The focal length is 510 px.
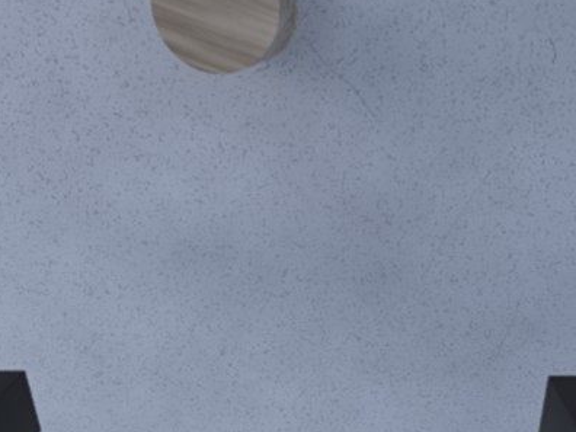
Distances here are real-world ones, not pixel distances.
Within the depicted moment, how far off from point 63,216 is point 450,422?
0.18m

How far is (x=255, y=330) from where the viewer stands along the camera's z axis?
21.4cm

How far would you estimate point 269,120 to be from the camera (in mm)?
182

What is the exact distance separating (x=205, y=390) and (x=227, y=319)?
1.52 inches

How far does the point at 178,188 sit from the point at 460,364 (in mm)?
137

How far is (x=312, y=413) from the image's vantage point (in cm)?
22.7

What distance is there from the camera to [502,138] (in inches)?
6.89

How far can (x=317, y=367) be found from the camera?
0.714 feet

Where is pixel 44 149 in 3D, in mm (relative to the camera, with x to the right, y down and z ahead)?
(-88, -24, 196)

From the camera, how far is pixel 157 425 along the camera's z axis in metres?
0.24

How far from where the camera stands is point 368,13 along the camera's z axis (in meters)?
0.17

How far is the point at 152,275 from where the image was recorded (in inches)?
8.26

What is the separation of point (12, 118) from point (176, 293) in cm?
8.7

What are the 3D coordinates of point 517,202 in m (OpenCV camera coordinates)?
(0.086, -0.005, 0.182)

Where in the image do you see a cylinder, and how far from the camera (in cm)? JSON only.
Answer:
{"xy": [223, 12], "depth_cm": 12.4}
